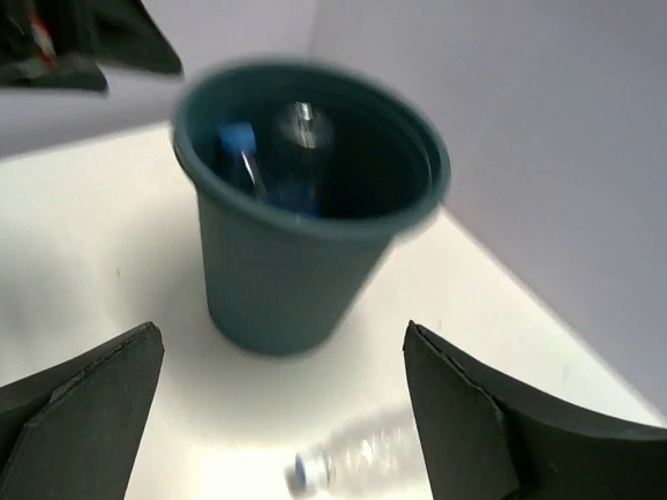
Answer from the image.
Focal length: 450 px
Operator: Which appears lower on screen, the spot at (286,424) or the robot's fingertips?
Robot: In the photo, the spot at (286,424) appears lower than the robot's fingertips.
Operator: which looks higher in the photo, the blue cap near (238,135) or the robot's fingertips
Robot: The blue cap near (238,135) is higher in the photo.
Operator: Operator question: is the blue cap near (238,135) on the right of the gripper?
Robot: nope
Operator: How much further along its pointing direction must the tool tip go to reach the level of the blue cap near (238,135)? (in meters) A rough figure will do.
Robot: Estimated 0.30 meters.
